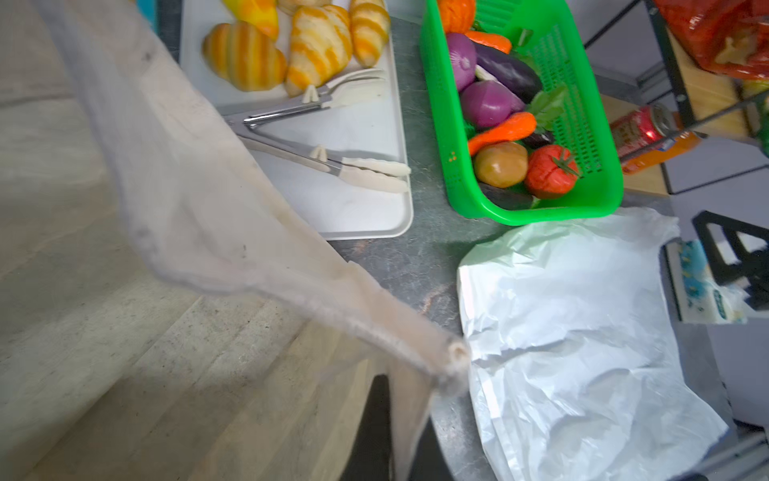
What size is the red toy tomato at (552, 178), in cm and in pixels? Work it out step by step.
Actual span ≈ 7.4 cm
Opposite edges: (538, 149), (561, 196)
Span in pixels = √((561 − 538)² + (196 − 149)²) = 52 px
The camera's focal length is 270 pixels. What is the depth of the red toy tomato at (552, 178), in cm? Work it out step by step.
Distance from the camera = focal length × actual span / span in pixels = 270 × 7.4 / 52 = 38.4 cm
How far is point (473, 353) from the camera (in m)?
0.35
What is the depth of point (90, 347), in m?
0.21
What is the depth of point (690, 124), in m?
0.33
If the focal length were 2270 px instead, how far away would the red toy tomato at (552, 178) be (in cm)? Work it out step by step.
Distance from the camera = focal length × actual span / span in pixels = 2270 × 7.4 / 52 = 323.0 cm
